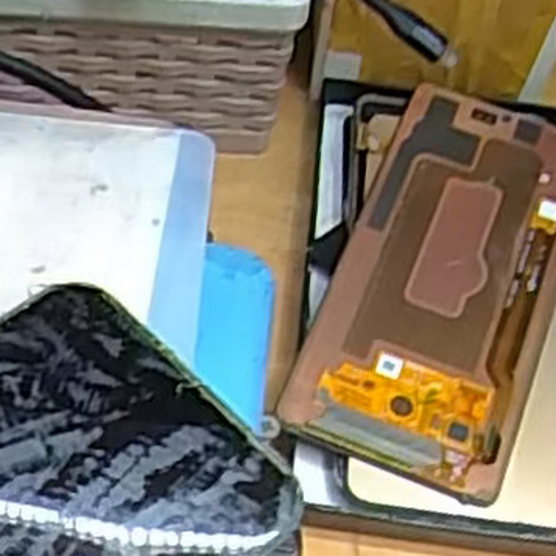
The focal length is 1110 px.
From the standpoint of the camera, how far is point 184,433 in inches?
7.73

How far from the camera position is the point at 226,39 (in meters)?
0.374

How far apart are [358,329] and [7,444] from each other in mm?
182

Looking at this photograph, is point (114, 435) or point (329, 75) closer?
point (114, 435)

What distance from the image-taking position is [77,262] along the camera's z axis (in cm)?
22.3

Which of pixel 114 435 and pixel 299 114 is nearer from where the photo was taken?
pixel 114 435

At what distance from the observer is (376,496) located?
333 mm

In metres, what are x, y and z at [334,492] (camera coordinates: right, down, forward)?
(0.017, 0.066, 0.340)

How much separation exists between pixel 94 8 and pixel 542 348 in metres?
0.182

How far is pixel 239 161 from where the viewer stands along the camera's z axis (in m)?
0.423

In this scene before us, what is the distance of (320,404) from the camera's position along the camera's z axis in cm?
34.6

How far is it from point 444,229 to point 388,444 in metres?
0.083

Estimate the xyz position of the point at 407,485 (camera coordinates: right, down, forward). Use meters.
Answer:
(0.039, 0.062, 0.334)

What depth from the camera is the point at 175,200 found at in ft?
0.777

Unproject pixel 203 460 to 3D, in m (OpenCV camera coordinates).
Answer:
(-0.013, 0.032, 0.194)

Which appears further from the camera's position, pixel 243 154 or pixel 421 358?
pixel 243 154

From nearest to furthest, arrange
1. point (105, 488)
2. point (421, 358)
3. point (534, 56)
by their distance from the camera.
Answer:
point (105, 488), point (421, 358), point (534, 56)

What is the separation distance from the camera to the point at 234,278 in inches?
11.47

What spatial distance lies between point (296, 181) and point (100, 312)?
0.214 meters

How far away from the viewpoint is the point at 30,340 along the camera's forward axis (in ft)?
0.680

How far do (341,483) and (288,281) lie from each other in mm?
80

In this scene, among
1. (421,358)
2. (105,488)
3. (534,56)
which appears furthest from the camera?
(534,56)

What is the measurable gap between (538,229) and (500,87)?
0.070 meters
